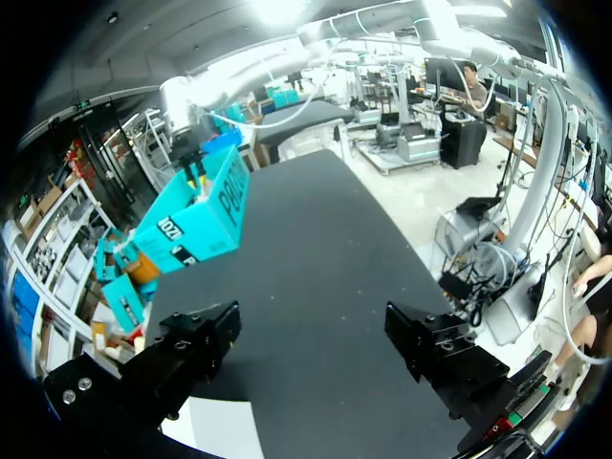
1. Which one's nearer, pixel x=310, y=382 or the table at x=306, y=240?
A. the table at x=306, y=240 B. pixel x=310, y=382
B
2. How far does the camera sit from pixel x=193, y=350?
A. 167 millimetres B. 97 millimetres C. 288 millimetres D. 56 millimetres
D
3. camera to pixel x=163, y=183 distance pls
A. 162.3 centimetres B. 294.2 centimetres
B
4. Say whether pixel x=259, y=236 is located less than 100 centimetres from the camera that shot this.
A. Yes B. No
A
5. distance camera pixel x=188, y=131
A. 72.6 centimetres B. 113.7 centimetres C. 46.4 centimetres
C
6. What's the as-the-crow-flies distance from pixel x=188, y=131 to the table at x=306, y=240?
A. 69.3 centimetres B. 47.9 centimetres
B
